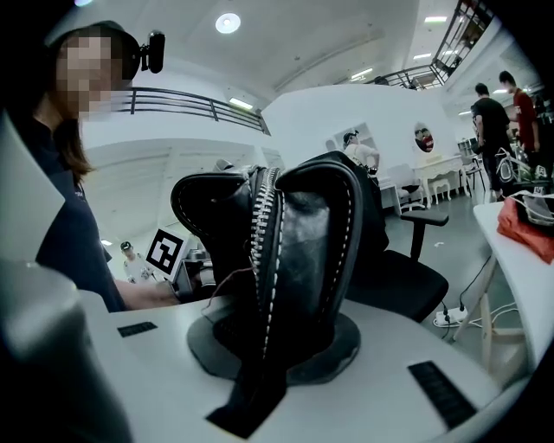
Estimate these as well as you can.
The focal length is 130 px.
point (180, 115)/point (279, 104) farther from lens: point (279, 104)
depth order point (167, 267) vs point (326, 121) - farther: point (326, 121)
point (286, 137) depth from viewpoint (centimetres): 281
